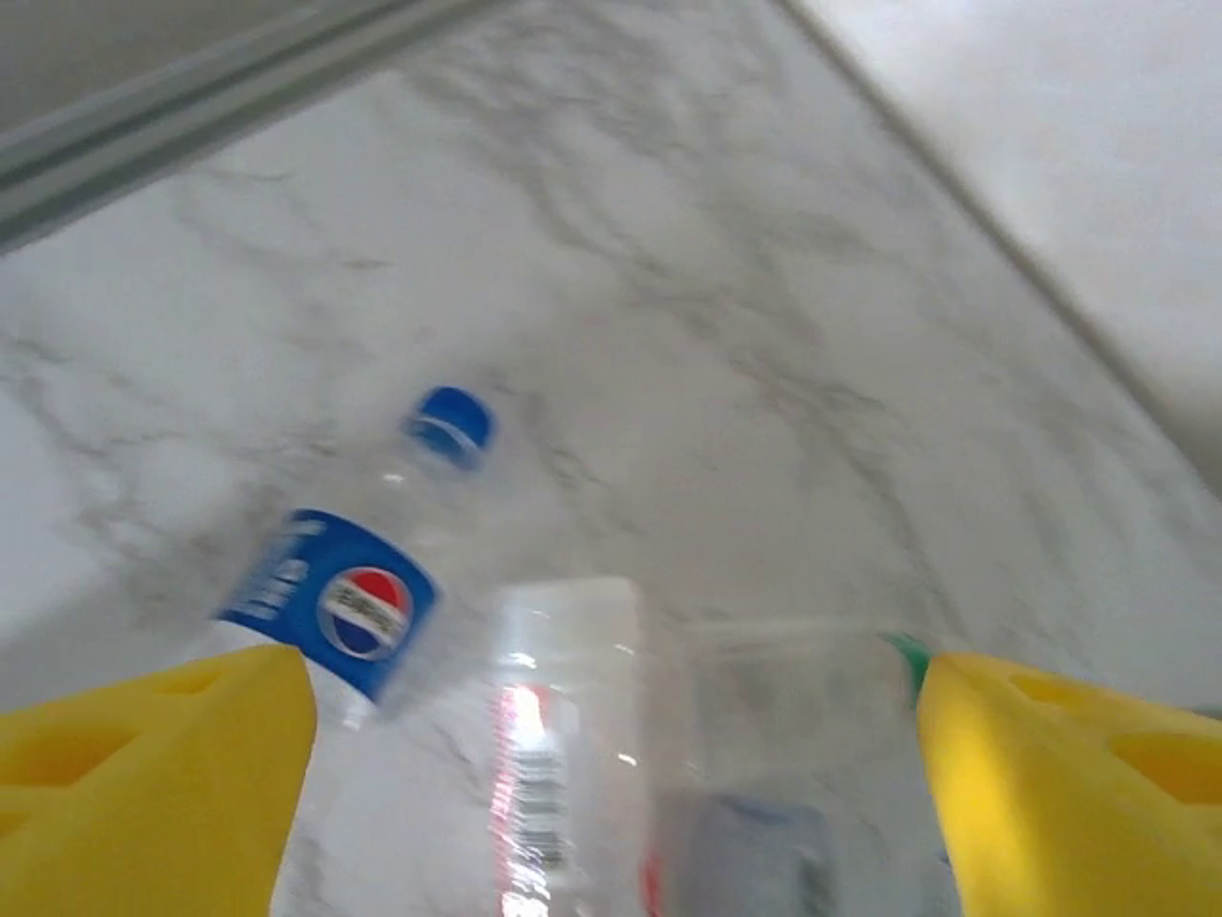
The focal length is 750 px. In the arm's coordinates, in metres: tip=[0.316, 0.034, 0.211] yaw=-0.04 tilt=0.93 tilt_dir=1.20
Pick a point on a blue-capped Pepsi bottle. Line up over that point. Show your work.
Blue-capped Pepsi bottle: pixel (352, 604)
Spot straight below the gripper: (392, 706)
Gap right in the picture ≈ -0.023 m
Gap up in the picture ≈ 0.027 m
Picture right, in the arm's axes = (cos(yaw), sin(yaw)) = (cos(-0.04), sin(-0.04)) = (0.999, -0.040)
Picture up, in the arm's axes = (-sin(yaw), cos(yaw)) = (0.040, 0.999)
Move = gap right × picture right + gap up × picture up = -0.023 × (0.999, -0.040) + 0.027 × (0.040, 0.999) = (-0.022, 0.028) m
Target = tip + move = (0.316, 0.034) + (-0.022, 0.028) = (0.294, 0.062) m
Length of the move = √((-0.022)² + 0.028²) = 0.036 m
Lined up already (within 0.02 m)? 0.036 ≥ 0.02, so no
